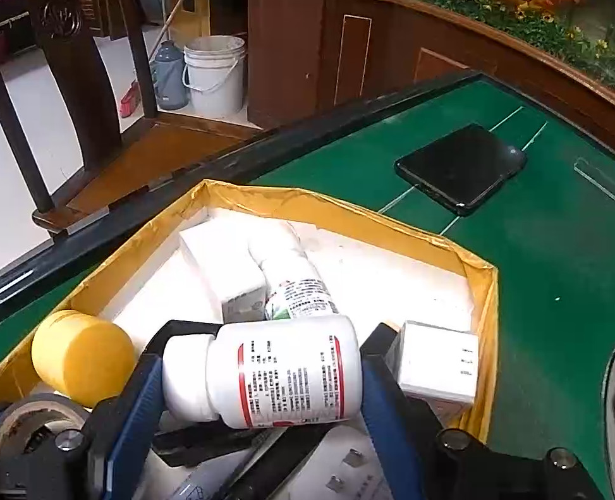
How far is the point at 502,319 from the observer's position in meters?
0.225

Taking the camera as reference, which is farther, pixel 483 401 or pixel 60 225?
pixel 60 225

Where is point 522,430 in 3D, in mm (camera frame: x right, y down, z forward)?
(121, 97, 174)

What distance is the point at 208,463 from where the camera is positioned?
0.455 ft

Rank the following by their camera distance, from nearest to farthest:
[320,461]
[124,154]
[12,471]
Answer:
[12,471] < [320,461] < [124,154]

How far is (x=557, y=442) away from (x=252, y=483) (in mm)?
170

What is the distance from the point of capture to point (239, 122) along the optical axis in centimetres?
179.6

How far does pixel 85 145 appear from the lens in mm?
655

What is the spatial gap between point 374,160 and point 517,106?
326mm

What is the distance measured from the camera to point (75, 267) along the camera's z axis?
209 millimetres

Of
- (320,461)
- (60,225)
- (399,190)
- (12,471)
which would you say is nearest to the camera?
(12,471)

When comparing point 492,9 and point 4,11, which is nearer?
point 492,9

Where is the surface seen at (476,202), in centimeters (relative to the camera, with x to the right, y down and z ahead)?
(13.7, -3.8, 29.3)

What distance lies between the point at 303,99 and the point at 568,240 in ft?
4.495

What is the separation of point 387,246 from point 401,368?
0.081 m

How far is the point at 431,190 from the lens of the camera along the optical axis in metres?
0.298

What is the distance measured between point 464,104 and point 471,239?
0.265m

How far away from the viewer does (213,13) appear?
5.499ft

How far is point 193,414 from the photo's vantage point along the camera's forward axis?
10.9cm

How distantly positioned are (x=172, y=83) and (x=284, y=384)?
1.985m

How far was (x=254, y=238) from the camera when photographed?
21.2 centimetres

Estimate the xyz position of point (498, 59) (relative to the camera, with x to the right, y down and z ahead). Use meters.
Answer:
(0.615, -0.593, 1.014)

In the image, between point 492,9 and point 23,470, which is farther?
point 492,9
